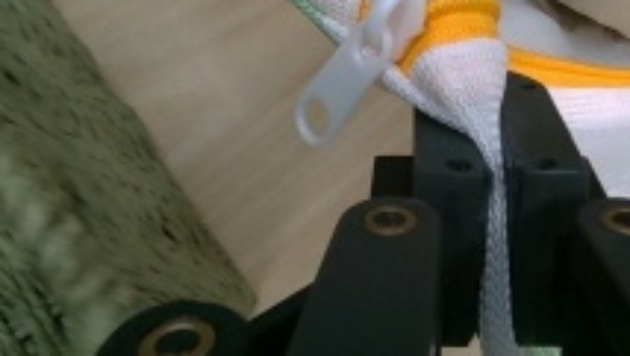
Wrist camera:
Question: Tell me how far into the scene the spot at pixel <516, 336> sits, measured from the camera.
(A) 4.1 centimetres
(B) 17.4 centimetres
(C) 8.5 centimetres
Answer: (C) 8.5 centimetres

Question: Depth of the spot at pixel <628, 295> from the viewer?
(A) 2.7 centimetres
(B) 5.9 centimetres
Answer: (B) 5.9 centimetres

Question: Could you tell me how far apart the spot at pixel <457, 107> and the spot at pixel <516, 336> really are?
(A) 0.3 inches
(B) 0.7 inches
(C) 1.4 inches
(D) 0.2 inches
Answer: (C) 1.4 inches

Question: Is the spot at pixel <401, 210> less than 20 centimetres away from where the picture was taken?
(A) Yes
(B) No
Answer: (A) Yes

